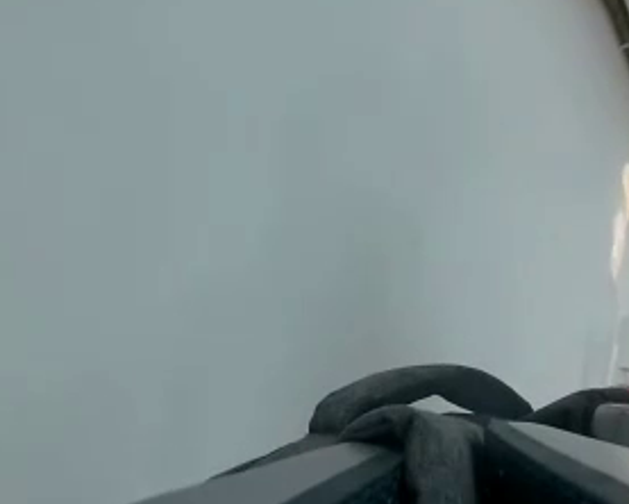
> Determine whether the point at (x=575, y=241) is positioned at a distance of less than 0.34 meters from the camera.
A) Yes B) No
B
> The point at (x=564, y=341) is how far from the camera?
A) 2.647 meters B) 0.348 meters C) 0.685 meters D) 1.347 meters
C
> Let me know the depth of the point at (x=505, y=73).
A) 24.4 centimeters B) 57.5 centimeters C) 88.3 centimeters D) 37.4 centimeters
B
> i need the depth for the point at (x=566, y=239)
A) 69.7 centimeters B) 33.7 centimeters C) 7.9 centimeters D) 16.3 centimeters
A
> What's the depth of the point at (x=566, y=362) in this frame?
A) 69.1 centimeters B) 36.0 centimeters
A
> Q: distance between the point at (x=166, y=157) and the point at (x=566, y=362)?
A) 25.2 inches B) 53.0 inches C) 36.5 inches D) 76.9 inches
C
